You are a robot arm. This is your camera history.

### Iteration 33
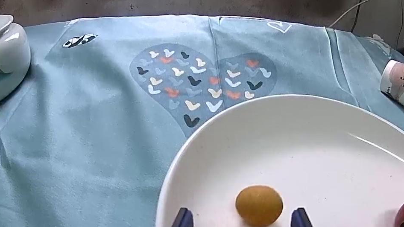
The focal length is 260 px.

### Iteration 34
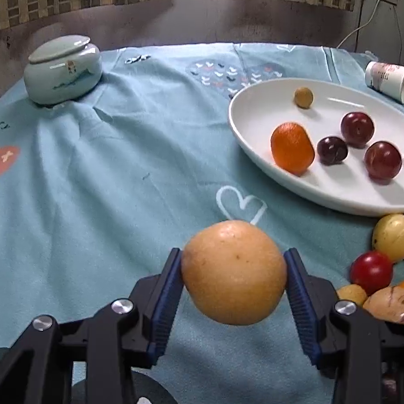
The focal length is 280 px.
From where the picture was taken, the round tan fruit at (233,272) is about 3.8 inches away.
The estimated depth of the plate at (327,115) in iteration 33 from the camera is 9.3 inches.
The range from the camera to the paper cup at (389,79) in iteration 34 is 16.5 inches.
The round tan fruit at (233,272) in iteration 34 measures 1.6 inches across.
